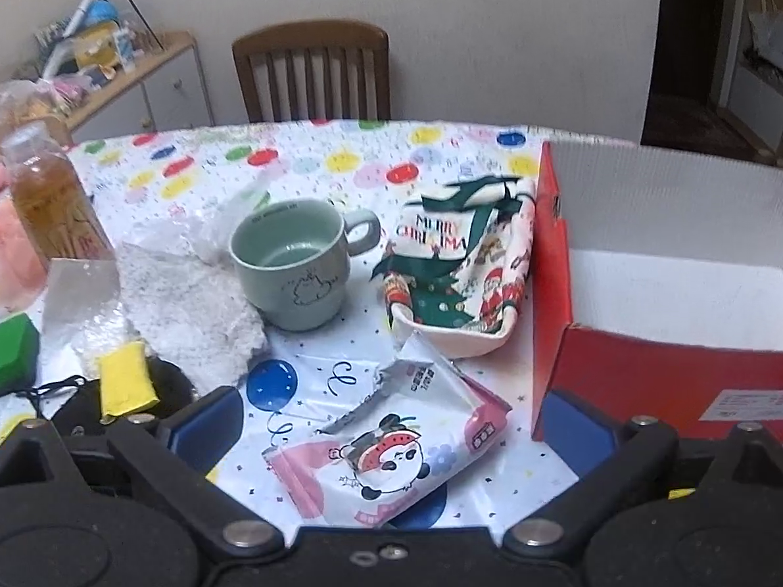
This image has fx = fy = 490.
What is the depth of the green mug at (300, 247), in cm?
37.6
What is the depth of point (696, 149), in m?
2.133
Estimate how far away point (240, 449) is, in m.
0.298
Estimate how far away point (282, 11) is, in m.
1.150
